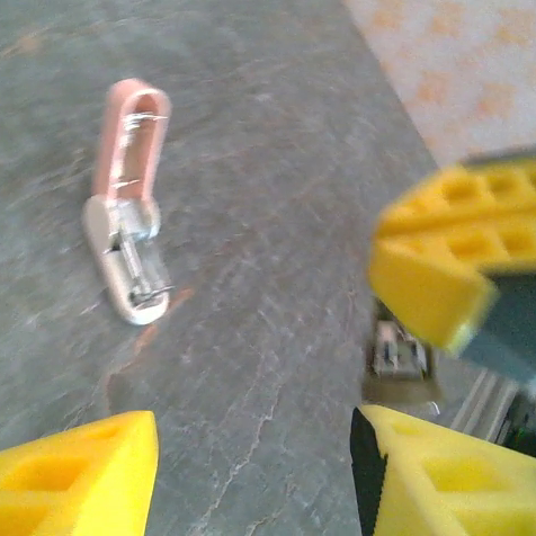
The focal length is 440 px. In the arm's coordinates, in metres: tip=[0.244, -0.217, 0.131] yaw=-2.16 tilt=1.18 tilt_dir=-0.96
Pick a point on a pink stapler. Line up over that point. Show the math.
Pink stapler: pixel (122, 215)
Where the gripper would land: (54, 489)
Gap right in the image ≈ -0.004 m
Gap up in the image ≈ 0.119 m
Image right, in the arm's axes = (cos(yaw), sin(yaw)) = (cos(-2.16), sin(-2.16)) = (-0.556, -0.831)
Image up, in the arm's axes = (-sin(yaw), cos(yaw)) = (0.831, -0.556)
Move = gap right × image right + gap up × image up = -0.004 × (-0.556, -0.831) + 0.119 × (0.831, -0.556) = (0.101, -0.063) m
Target = tip + move = (0.244, -0.217) + (0.101, -0.063) = (0.345, -0.280) m
Distance to move = √(0.101² + (-0.063)²) = 0.119 m
Lined up before moving (within 0.02 m)? 0.119 ≥ 0.02, so no
